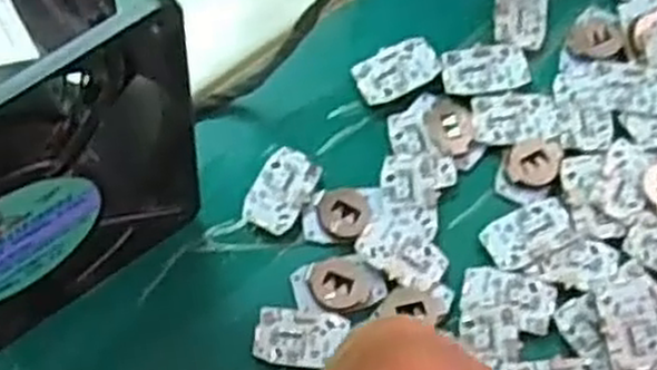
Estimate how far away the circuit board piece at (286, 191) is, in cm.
29.8
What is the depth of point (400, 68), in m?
0.307
